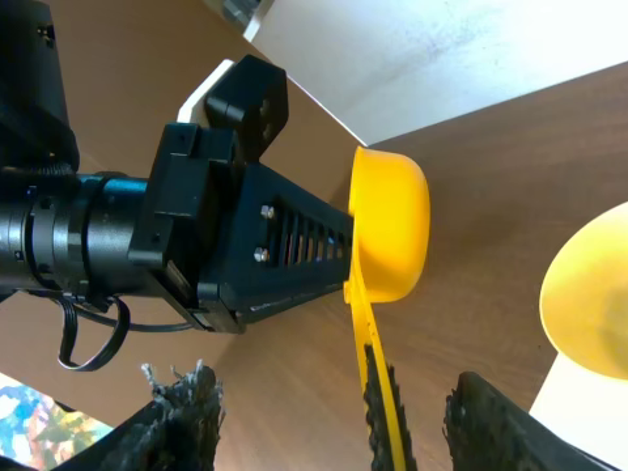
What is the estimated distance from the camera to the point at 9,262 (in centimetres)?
18.6

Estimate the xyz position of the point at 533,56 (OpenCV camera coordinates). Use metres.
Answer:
(0.293, -0.239, 0.546)

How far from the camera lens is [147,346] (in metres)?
0.926

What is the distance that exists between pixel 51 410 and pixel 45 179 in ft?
6.872

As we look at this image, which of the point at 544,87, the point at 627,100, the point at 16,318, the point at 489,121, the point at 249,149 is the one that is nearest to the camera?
the point at 249,149

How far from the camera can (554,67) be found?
53.9 centimetres

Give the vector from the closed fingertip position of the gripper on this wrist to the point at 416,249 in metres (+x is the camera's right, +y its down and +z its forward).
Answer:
(0.032, -0.030, 0.058)

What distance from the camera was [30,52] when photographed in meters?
0.173

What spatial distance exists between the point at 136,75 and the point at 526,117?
0.757m

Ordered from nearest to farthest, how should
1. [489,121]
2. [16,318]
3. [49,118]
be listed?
[49,118] → [489,121] → [16,318]

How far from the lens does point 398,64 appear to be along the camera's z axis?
0.731 m

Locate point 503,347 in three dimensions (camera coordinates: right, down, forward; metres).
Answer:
(0.168, 0.099, 0.366)

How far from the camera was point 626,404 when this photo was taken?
236 millimetres

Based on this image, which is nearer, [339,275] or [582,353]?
[339,275]

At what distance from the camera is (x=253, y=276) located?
0.594 feet

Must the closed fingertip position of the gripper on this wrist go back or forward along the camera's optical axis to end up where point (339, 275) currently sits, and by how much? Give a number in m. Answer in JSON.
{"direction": "forward", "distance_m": 0.097}

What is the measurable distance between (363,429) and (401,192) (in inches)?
14.40

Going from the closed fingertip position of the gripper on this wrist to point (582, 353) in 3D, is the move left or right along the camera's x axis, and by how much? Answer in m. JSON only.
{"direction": "right", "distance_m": 0.151}

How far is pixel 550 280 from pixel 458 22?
453 millimetres

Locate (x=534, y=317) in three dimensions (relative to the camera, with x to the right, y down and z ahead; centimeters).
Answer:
(19.4, 7.2, 36.1)

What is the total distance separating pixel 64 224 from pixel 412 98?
2.349ft

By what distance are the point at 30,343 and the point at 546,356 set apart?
94.1cm

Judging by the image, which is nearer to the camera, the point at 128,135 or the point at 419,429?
the point at 419,429

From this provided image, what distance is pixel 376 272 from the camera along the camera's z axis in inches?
6.04

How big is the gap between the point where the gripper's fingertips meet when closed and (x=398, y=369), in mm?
392

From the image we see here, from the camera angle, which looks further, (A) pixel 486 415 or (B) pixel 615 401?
(B) pixel 615 401

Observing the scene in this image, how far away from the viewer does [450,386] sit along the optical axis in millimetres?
386
